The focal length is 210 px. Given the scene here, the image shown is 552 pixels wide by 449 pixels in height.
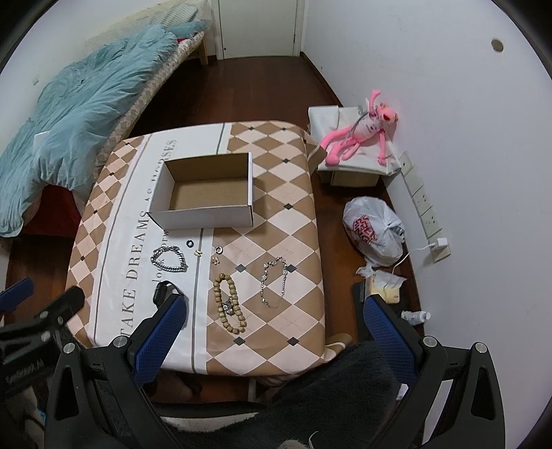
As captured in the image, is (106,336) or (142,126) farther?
(142,126)

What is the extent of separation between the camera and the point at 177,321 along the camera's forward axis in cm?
9.6

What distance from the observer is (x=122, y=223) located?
37.5 cm

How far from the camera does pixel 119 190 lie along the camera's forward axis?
1.353 ft

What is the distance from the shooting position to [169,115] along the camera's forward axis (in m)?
1.223

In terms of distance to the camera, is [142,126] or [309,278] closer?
[309,278]

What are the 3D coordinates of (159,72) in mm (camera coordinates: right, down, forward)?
(-608, -863, 759)

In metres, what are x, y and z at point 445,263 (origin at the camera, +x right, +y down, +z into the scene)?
(0.568, 0.094, 0.531)

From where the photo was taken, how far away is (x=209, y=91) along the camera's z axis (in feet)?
4.493

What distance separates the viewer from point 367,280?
0.735 meters

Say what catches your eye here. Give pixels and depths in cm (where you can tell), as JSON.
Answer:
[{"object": "chain bracelet", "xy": [168, 261]}, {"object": "pink plush toy", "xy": [359, 136], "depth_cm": 80.4}, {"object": "table", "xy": [285, 193], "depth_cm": 41.3}, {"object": "box", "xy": [203, 216], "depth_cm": 33.6}, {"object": "thin linked bracelet", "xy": [274, 280]}, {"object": "beaded bracelet", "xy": [229, 303]}]

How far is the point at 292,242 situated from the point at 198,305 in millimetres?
192

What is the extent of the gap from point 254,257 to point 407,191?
0.708 meters

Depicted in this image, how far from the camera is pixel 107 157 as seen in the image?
0.517 m

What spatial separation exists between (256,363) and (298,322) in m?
0.094

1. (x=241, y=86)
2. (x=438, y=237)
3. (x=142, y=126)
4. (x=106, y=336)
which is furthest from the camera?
(x=241, y=86)

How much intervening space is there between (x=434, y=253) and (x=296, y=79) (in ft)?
5.671

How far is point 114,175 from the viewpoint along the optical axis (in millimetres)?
432
